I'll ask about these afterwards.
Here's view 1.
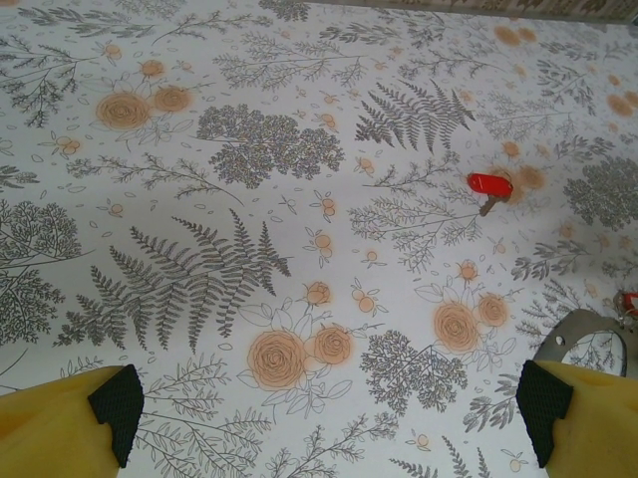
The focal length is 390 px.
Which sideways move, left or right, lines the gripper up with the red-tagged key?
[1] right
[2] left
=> [1] right
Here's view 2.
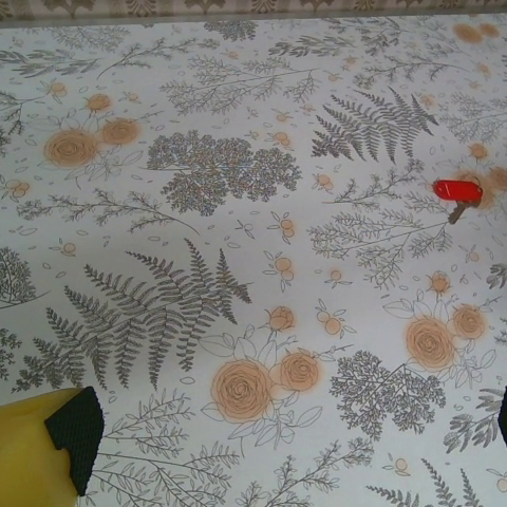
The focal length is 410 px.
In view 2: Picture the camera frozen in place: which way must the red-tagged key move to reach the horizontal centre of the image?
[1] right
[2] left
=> [2] left
